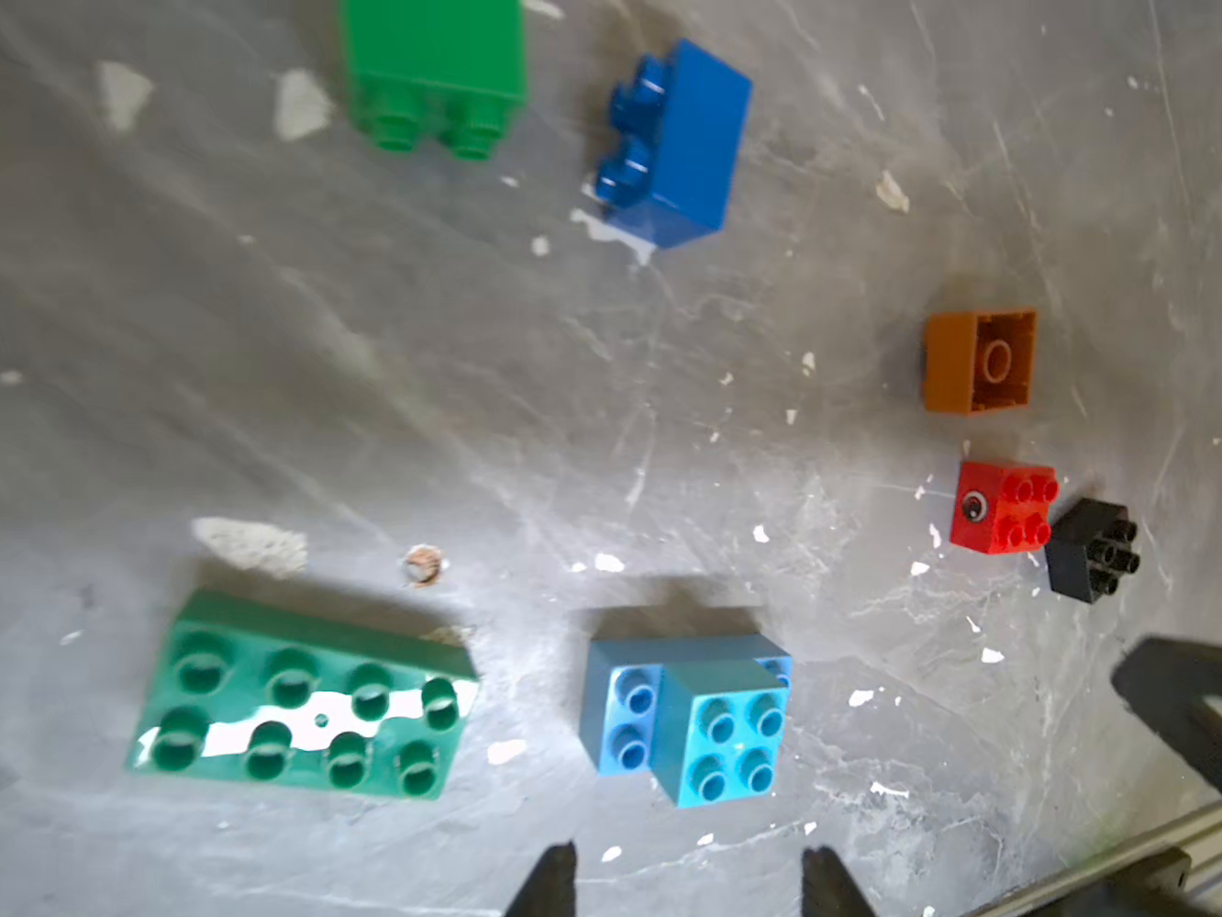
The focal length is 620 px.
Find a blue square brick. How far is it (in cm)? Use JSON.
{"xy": [678, 117], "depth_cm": 13.4}
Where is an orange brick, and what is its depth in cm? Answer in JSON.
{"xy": [978, 346], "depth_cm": 21.0}
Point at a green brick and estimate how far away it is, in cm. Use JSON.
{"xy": [286, 698], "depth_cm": 13.2}
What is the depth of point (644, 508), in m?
0.185
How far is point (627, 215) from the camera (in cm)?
15.1
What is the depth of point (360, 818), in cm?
16.6
